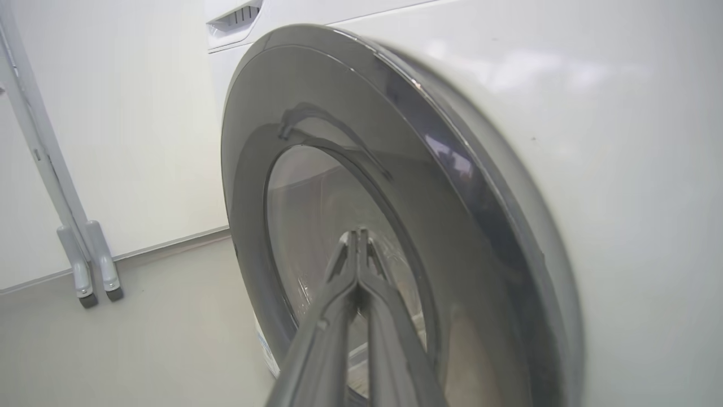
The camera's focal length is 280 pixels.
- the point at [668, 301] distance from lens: 115mm
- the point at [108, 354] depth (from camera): 744mm
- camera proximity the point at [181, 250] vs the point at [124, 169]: the point at [124, 169]
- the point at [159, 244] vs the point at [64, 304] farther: the point at [159, 244]
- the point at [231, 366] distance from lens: 742mm
